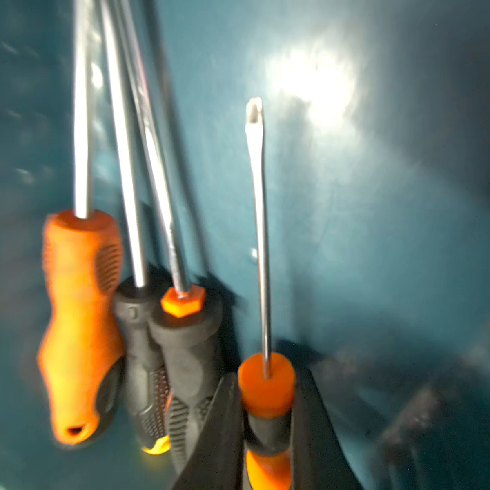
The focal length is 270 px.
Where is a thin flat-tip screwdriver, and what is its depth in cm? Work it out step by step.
Location: (137, 293)
Opposite edges: (121, 48), (147, 452)
Apparent span = sqrt((147 - 121)^2 + (452 - 48)^2) = 405 px
Real span: about 14.8 cm
Depth = focal length * real span / apparent span = 270 * 14.8 / 405 = 9.9 cm
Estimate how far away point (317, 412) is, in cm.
7.3
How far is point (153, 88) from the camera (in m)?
0.075
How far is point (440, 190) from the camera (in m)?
0.060
